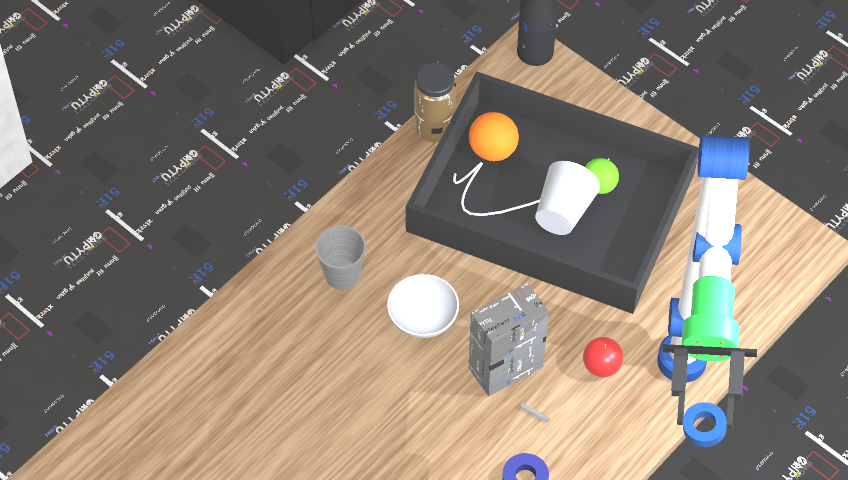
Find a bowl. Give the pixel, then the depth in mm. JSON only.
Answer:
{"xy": [423, 305], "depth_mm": 3365}

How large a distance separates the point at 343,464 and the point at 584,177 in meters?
0.620

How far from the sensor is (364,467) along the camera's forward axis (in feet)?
10.539

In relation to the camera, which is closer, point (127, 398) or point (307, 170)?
point (127, 398)

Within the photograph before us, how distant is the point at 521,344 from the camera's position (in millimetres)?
3199

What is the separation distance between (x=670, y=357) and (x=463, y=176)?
488 mm

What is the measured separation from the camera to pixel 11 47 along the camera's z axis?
4.806 metres

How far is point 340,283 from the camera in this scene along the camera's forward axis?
336.3 centimetres

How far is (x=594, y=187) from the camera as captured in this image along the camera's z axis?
3414 mm

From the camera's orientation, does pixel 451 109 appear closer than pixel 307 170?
Yes

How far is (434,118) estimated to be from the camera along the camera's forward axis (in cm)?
347.9

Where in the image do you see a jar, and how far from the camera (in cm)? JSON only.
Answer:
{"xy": [434, 100], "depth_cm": 343.8}

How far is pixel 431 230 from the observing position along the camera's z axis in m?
3.410

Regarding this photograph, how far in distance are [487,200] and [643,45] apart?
1.446m

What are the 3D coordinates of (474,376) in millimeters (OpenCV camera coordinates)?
(80, 216, 3297)

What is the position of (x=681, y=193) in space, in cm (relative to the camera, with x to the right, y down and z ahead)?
(42.3, -7.6, 342.4)

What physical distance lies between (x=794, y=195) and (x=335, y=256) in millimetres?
1532

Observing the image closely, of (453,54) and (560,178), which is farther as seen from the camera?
(453,54)

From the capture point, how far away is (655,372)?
3.304 metres
